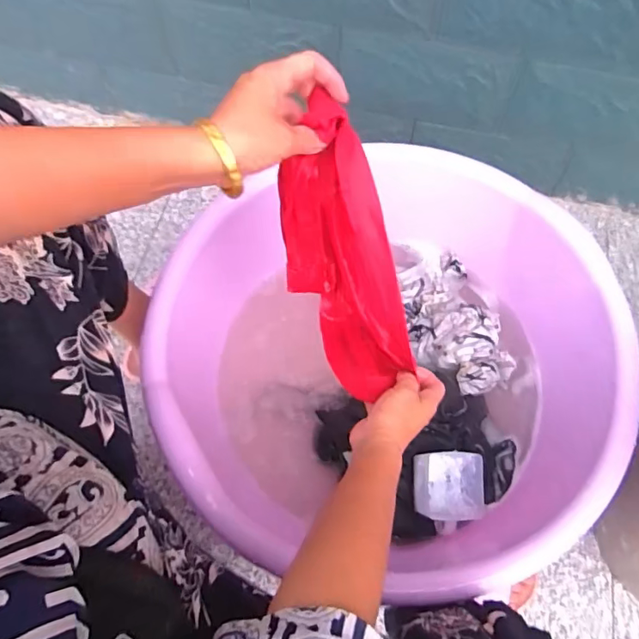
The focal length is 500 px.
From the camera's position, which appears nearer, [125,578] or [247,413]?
[125,578]

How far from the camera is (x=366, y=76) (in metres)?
0.815

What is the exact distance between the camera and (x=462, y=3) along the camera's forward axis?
2.235 feet

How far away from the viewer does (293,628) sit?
0.958 feet

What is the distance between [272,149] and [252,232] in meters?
0.405

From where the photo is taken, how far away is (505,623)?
391mm

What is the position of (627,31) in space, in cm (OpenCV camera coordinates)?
(40.4, -37.4, 66.4)

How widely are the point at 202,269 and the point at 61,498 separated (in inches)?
18.61

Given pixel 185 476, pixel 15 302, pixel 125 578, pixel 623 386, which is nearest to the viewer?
pixel 125 578

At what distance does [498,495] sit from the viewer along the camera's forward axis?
2.088 feet

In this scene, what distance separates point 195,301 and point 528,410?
20.08 inches

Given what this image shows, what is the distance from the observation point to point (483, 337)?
69.4cm

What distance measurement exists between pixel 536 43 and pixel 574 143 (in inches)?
7.66

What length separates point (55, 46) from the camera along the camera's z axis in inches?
35.23

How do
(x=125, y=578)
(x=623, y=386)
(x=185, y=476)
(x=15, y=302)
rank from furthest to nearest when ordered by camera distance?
1. (x=623, y=386)
2. (x=185, y=476)
3. (x=15, y=302)
4. (x=125, y=578)

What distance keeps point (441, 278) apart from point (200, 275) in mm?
370

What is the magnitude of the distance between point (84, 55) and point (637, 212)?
3.306 feet

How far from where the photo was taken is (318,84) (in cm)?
41.5

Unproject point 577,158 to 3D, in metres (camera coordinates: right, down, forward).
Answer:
(0.439, -0.270, 0.850)

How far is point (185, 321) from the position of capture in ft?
2.461

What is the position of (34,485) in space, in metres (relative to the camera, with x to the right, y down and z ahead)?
(-0.189, 0.112, 0.337)

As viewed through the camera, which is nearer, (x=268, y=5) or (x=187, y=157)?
(x=187, y=157)

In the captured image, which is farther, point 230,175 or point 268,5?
point 268,5
